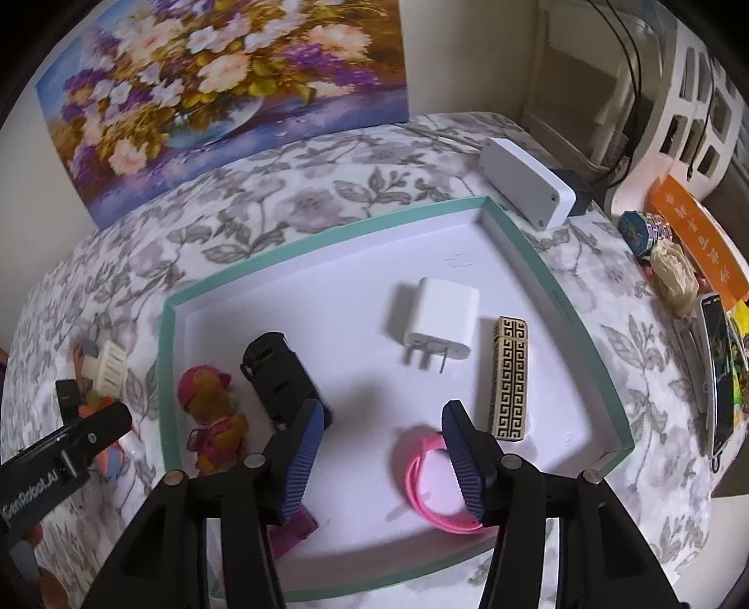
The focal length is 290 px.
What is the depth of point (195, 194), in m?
0.307
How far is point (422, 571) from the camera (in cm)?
11.3
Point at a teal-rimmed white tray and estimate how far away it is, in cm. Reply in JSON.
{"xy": [335, 269], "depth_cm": 22.4}
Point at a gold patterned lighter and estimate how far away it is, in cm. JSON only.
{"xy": [510, 374], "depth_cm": 16.3}
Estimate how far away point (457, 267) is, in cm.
21.9
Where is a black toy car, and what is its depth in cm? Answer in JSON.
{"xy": [281, 374], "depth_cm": 16.2}
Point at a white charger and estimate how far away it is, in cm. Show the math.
Pixel: (439, 319)
Endpoints: (435, 353), (451, 282)
Size in pixels = √((451 − 435)² + (353 − 282)²) = 73 px
True size ≈ 4.7 cm
Depth = focal length × true size ÷ size in pixels = 290 × 4.7 ÷ 73 = 18.7 cm
